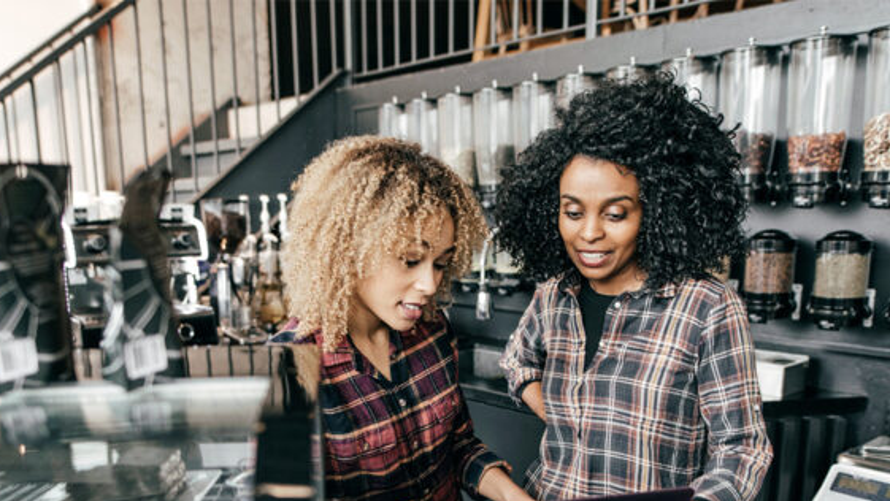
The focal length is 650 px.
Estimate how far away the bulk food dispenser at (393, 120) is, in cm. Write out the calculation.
Edges: (394, 96), (394, 137)
True size ≈ 19.8 cm
Apparent size = 137 - 96 = 41 px
Depth = focal length × true size / apparent size = 650 × 19.8 / 41 = 313.9 cm
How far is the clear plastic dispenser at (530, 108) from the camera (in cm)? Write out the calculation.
Edges: (536, 73), (516, 154)
True size ≈ 32.0 cm
Apparent size = √((536 - 516)² + (154 - 73)²) = 83 px
Depth = focal length × true size / apparent size = 650 × 32.0 / 83 = 250.6 cm
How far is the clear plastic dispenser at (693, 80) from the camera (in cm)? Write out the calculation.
Edges: (669, 60), (715, 108)
True size ≈ 20.9 cm
Apparent size = √((715 - 669)² + (108 - 60)²) = 66 px
Depth = focal length × true size / apparent size = 650 × 20.9 / 66 = 205.8 cm
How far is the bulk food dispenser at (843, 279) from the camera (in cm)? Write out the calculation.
Edges: (840, 230), (837, 330)
True size ≈ 27.2 cm
Apparent size = √((840 - 837)² + (330 - 230)²) = 100 px
Depth = focal length × true size / apparent size = 650 × 27.2 / 100 = 176.8 cm
